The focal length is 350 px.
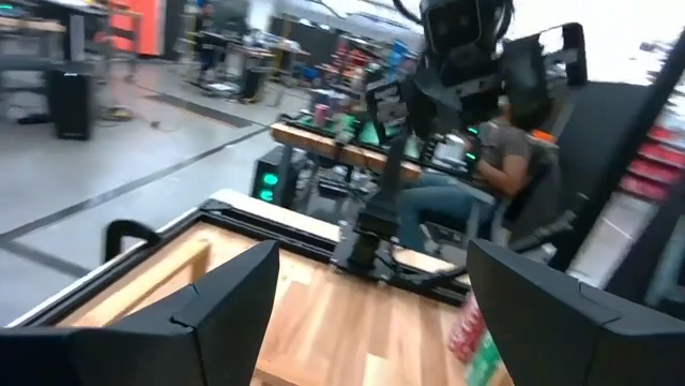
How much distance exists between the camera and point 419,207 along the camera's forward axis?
5.968 ft

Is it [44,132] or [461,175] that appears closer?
[461,175]

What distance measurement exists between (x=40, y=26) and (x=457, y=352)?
3.989m

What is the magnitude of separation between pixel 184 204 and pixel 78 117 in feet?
4.623

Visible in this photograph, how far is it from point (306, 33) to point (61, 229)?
4.215m

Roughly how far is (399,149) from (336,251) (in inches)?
9.99

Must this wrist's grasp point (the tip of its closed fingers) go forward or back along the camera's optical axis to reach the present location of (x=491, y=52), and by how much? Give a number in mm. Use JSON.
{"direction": "forward", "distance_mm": 198}

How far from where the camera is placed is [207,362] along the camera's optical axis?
6.3 centimetres

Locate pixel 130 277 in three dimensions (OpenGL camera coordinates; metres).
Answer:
(-0.348, -0.132, -0.558)

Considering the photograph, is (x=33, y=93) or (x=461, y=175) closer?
(x=461, y=175)

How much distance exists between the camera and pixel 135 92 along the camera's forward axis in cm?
464.8

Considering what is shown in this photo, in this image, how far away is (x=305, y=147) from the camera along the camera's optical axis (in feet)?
5.726

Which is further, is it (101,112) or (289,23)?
(289,23)

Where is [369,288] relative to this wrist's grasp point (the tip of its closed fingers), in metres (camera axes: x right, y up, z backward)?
(0.041, -0.169, -0.594)

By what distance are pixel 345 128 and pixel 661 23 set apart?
4.127 metres

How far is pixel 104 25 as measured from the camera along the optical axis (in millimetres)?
3786

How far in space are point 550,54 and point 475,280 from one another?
27.8cm

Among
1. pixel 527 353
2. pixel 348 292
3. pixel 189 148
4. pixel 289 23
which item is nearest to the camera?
pixel 527 353

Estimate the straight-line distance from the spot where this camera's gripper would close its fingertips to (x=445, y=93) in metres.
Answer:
0.215

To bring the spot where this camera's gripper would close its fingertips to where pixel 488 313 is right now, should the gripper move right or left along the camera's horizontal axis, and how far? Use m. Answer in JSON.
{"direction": "right", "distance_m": 0.029}

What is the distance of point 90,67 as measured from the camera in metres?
3.061

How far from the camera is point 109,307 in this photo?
0.304m

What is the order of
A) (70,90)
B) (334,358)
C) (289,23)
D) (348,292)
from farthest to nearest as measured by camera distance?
(289,23) → (70,90) → (348,292) → (334,358)

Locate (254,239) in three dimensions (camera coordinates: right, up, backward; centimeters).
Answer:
(-19.6, -9.5, -75.3)

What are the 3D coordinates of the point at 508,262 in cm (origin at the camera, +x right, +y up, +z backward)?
(4.1, -1.6, -8.6)

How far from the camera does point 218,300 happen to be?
6.7cm

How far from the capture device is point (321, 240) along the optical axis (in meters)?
0.797
